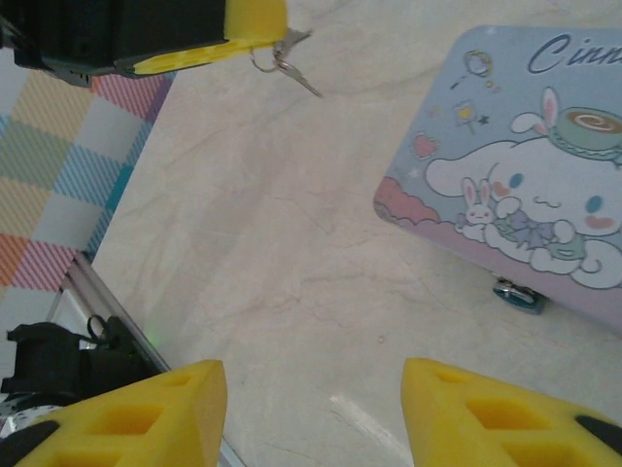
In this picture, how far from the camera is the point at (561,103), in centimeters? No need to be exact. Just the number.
19
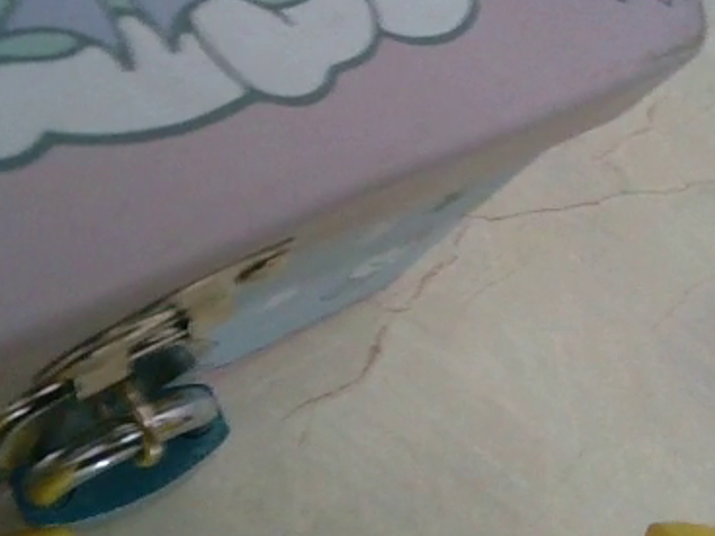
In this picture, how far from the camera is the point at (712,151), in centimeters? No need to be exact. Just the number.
24
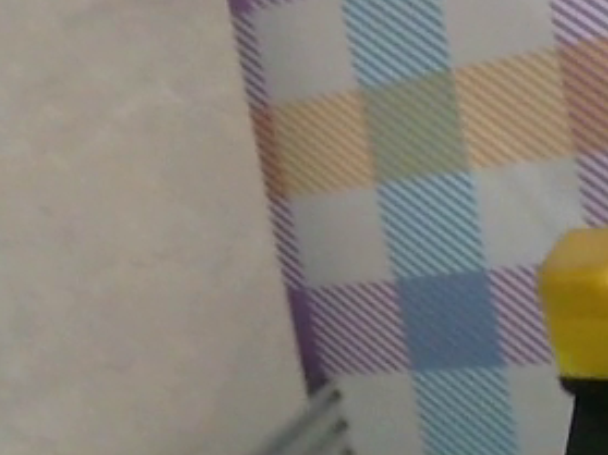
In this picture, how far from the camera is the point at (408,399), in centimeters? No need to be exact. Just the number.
80
